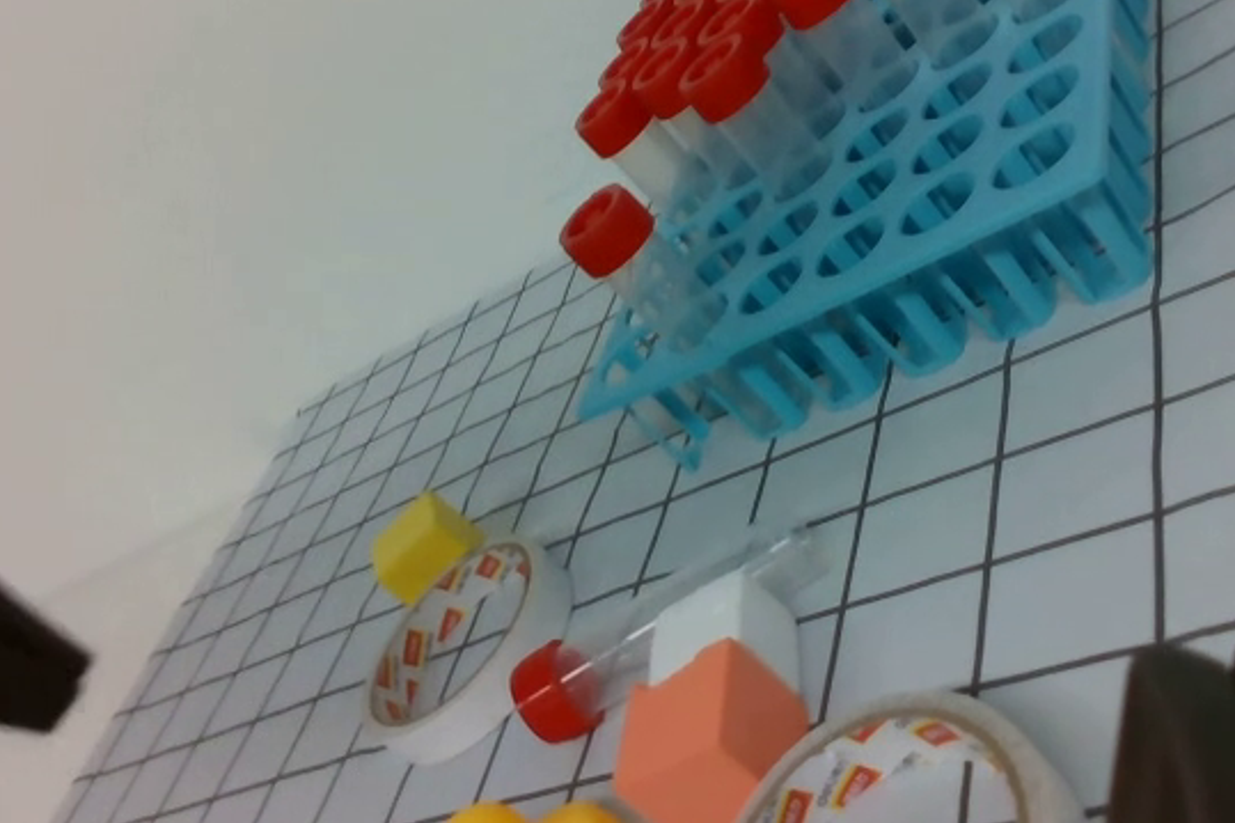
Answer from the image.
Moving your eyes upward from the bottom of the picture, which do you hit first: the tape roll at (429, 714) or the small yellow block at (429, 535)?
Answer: the tape roll
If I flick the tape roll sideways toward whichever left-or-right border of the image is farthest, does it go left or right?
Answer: right
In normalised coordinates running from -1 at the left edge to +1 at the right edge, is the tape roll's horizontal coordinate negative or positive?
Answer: negative
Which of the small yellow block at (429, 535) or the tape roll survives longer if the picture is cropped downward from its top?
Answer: the tape roll
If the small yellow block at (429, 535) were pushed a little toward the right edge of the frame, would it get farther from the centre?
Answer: no
